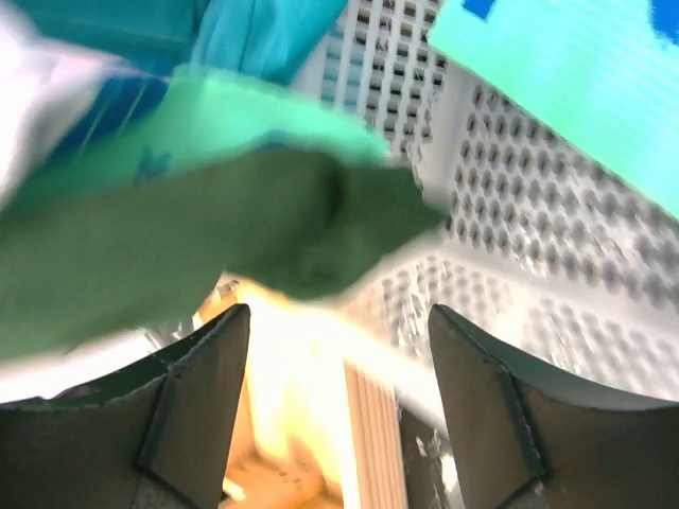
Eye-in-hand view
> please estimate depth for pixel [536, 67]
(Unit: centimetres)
21.2 centimetres
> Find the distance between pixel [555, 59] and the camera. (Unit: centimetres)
20.7 centimetres
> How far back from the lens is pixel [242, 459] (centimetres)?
47.0 centimetres
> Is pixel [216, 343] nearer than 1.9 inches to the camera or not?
no
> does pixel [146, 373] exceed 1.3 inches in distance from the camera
yes
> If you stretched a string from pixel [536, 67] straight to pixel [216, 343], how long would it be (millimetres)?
207 millimetres
